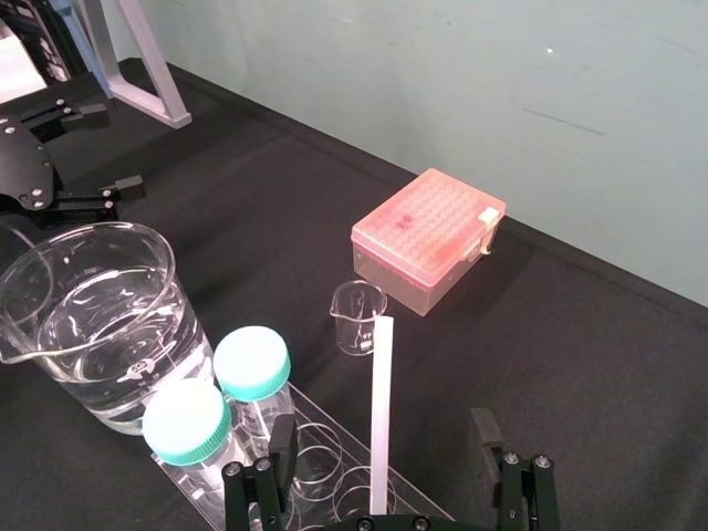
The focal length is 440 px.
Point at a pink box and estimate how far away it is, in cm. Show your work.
Pixel: (424, 238)
Endpoints: (391, 197), (464, 272)
Span in the image = sqrt((464 - 391)^2 + (272 - 197)^2) = 105 px
True span ≈ 9.1 cm
Distance = focal length * true span / span in the image = 440 * 9.1 / 105 = 38.1 cm
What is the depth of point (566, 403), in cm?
31.5
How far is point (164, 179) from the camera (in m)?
0.49
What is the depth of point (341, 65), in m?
0.83
